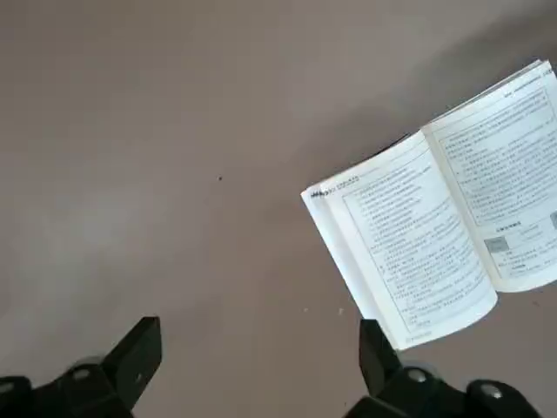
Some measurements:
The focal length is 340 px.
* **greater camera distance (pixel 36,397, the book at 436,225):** The book at 436,225.
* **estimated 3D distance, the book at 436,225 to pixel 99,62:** 42.2 centimeters.
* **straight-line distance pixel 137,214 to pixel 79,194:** 6.8 centimeters.
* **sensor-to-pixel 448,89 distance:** 40.7 centimeters.
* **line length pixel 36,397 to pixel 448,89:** 46.2 centimeters.
